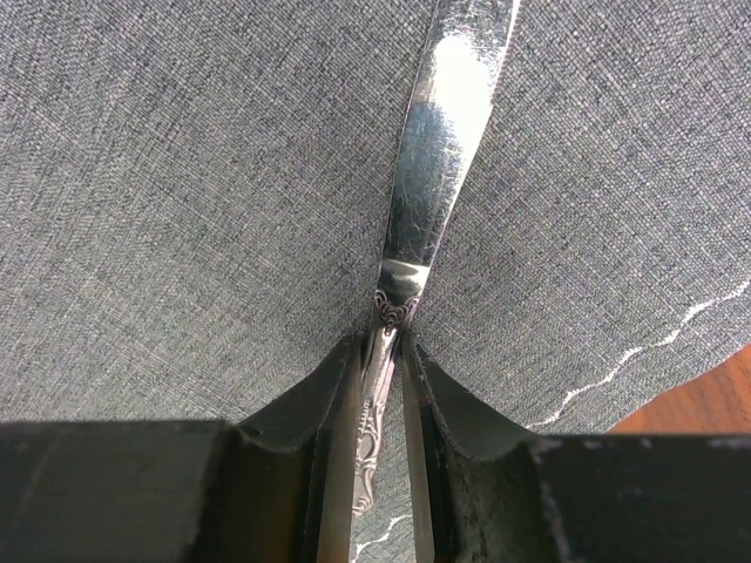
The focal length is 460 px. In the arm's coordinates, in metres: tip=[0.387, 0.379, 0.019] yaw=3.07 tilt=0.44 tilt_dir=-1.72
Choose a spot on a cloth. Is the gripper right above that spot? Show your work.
Cloth: pixel (176, 176)
Spot straight below the gripper: (380, 344)
Offset right in the image ≈ -0.053 m
Offset up in the image ≈ 0.055 m
Image right, in the arm's axes = (cos(yaw), sin(yaw)) = (cos(3.07), sin(3.07)) = (-0.997, 0.072)
Image up, in the arm's axes = (-sin(yaw), cos(yaw)) = (-0.072, -0.997)
Move = offset right × image right + offset up × image up = -0.053 × (-0.997, 0.072) + 0.055 × (-0.072, -0.997) = (0.049, -0.059) m
Target = tip + move = (0.387, 0.379) + (0.049, -0.059) = (0.436, 0.320) m
Distance to move = √(0.049² + (-0.059)²) = 0.077 m
Lined up (within 0.02 m)? 0.077 ≥ 0.02, so no
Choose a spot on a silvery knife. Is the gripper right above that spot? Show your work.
Silvery knife: pixel (439, 153)
Spot straight below the gripper: (380, 344)
Offset right in the image ≈ 0.016 m
Offset up in the image ≈ 0.060 m
Image right, in the arm's axes = (cos(yaw), sin(yaw)) = (cos(3.07), sin(3.07)) = (-0.997, 0.072)
Image up, in the arm's axes = (-sin(yaw), cos(yaw)) = (-0.072, -0.997)
Move = offset right × image right + offset up × image up = 0.016 × (-0.997, 0.072) + 0.060 × (-0.072, -0.997) = (-0.020, -0.059) m
Target = tip + move = (0.387, 0.379) + (-0.020, -0.059) = (0.367, 0.320) m
Distance to move = √((-0.020)² + (-0.059)²) = 0.062 m
Lined up (within 0.02 m)? 0.062 ≥ 0.02, so no
